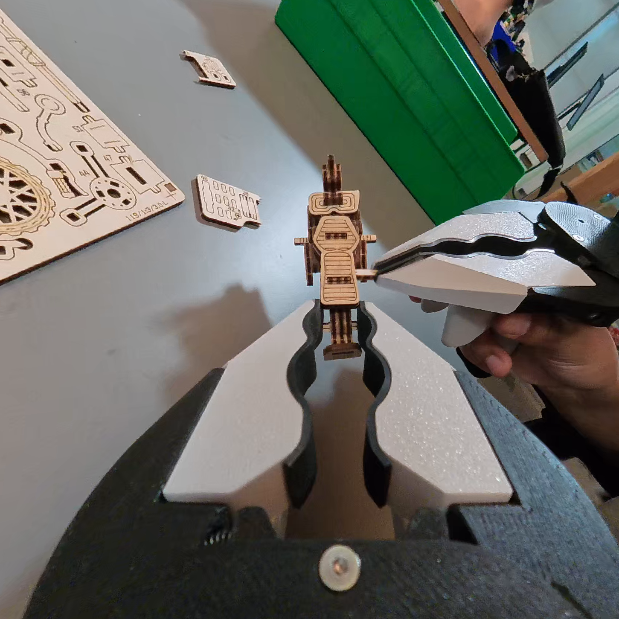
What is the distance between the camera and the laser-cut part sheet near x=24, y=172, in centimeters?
14.2 cm from the camera.
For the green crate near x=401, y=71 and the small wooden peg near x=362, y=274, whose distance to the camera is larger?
Farther: the green crate
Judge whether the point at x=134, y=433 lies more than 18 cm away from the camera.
no
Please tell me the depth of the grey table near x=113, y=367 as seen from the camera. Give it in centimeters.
12.7 cm or so.
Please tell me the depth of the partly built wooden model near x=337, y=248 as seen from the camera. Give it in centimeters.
14.3 cm.
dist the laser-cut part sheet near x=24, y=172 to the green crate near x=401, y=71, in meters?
roughly 0.317 m
